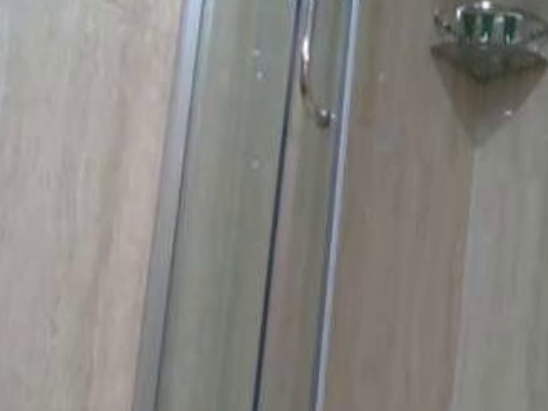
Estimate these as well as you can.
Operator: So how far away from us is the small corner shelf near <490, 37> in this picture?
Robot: About 142.3 cm.
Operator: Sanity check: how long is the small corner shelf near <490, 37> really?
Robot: About 27.5 cm.
